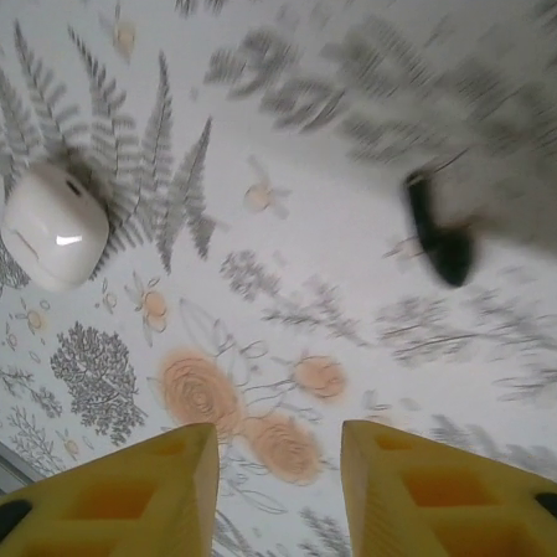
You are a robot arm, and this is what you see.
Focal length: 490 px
What gripper opening do I need for the charging case?
a: 6 mm
b: 12 mm
c: 43 mm
d: 22 mm

c

Say the depth of the charging case.
a: 182 mm
b: 425 mm
c: 278 mm

a

